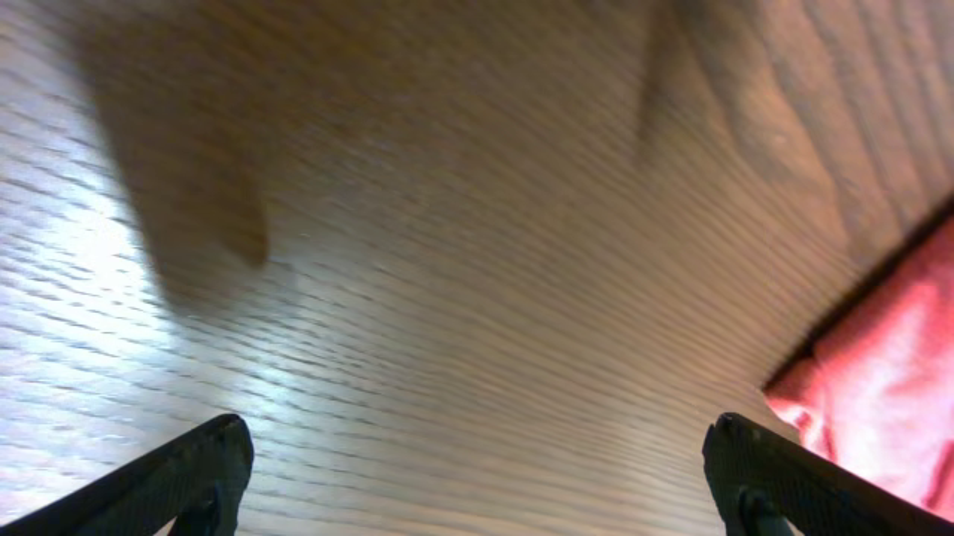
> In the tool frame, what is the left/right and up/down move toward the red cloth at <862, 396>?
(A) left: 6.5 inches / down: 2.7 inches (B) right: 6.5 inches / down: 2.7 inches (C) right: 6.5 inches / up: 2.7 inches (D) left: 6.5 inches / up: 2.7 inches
(B) right: 6.5 inches / down: 2.7 inches
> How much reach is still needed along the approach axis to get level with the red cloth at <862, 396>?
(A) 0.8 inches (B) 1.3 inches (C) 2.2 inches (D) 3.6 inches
(D) 3.6 inches
